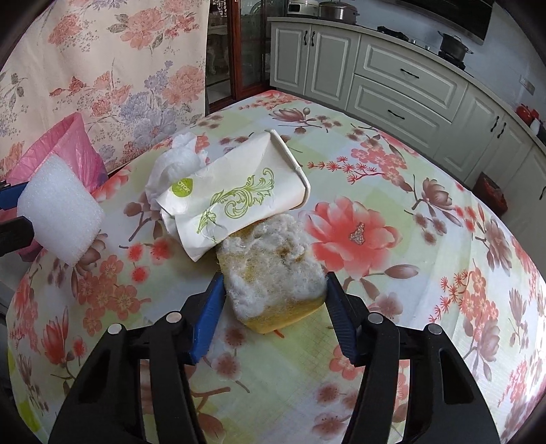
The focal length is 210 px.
Please compute the straight-line distance between the worn yellow sponge @ column 273, row 272 and the crushed paper cup @ column 234, row 194. Tell me briefly.
Answer:
Looks like 5 centimeters.
How much is the distance from the spot at pixel column 351, row 336 to the crumpled white tissue @ column 176, row 160? Answer in a sentence.
Answer:
It comes to 15 centimeters.
Looking at this photo, what's the depth of the crumpled white tissue @ column 176, row 160? Answer in a sentence.
Answer:
I'd estimate 14 centimeters.
Need to know the nearer one: the spot at pixel column 162, row 290 or the spot at pixel column 180, row 113. Tell me briefly.
Answer:
the spot at pixel column 162, row 290
What distance is the worn yellow sponge @ column 273, row 272 from the camera at? Tell me briefly.
Answer:
Maybe 11 centimeters.
Give the depth of the crushed paper cup @ column 234, row 194 relative to the camera. Answer in a sentence.
Answer:
It's roughly 13 centimeters from the lens.
distance from camera to the spot at pixel column 418, row 167? Answer in a sentence.
Answer:
The camera is 21 centimeters from the spot at pixel column 418, row 167.
What's the depth of the spot at pixel column 351, row 336 in this frame? Answer in a sentence.
Answer:
It's 7 centimeters away.
